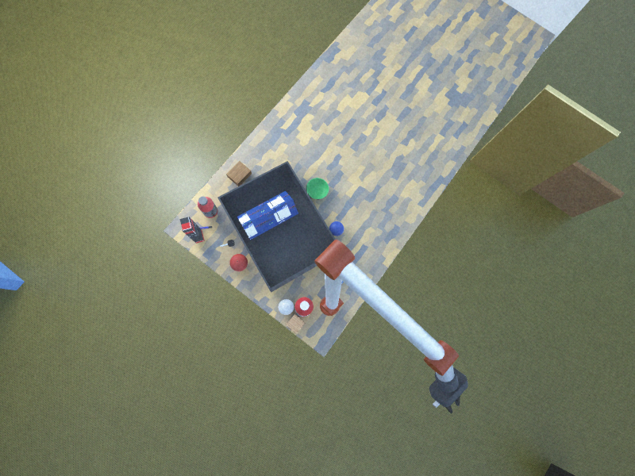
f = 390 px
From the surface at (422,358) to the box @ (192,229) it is one hundred fifty-eight centimetres.
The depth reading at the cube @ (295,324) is one hundred forty centimetres.
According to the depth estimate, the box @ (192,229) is one hundred thirty-three centimetres from the camera.
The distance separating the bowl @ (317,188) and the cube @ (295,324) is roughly fifty-four centimetres.
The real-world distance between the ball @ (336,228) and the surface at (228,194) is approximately forty-three centimetres.
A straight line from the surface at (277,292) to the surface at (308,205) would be thirty-six centimetres long.
